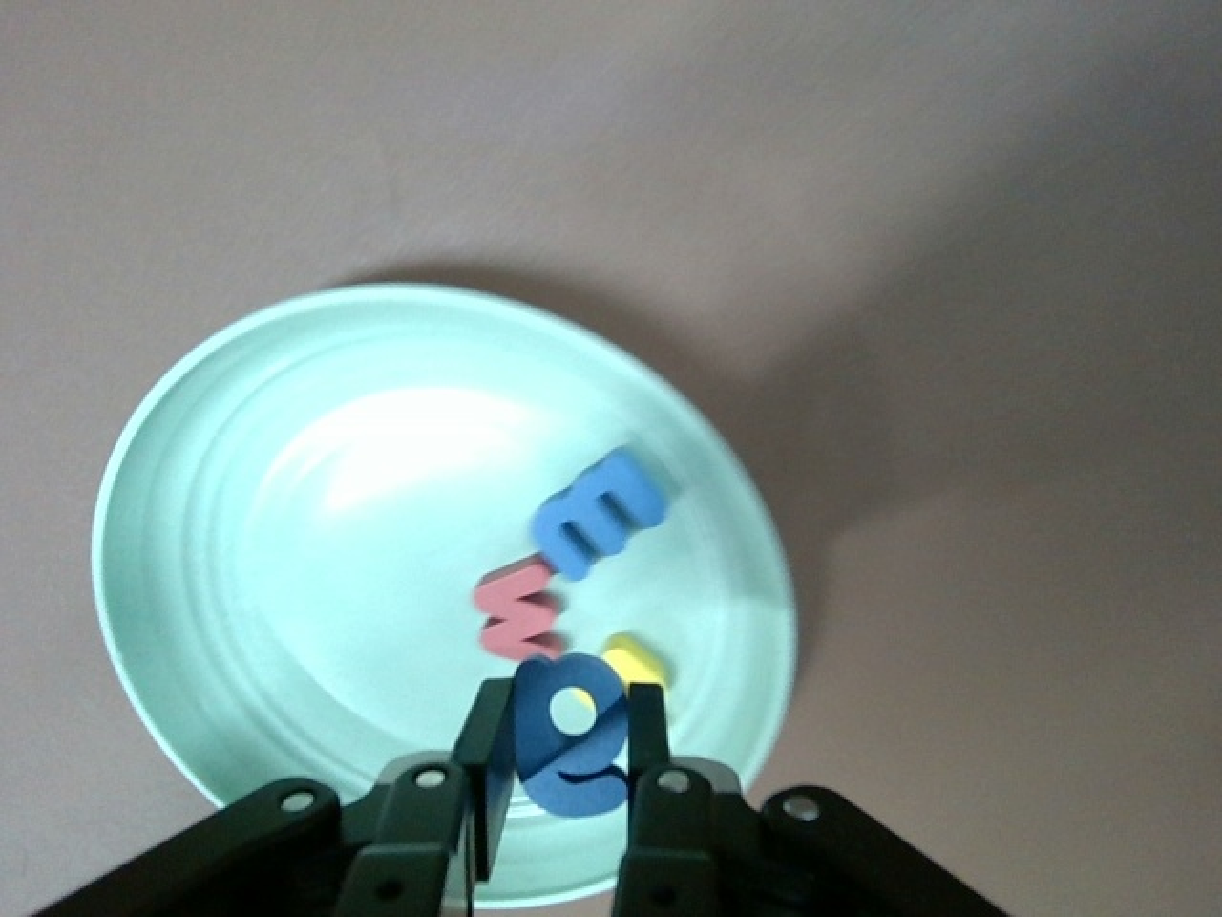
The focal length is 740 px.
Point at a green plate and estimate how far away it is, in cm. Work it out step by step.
Position in the image: (316, 488)
Endpoints: (95, 554), (770, 524)
Size in the image = √((770 - 95)² + (554 - 524)²) = 676 px
Actual size ≈ 18.8 cm
Distance from the camera = focal length × actual size / size in the image = 740 × 18.8 / 676 = 20.6 cm
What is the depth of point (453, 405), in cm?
20.6
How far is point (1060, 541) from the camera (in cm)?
21.0
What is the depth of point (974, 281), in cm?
18.9
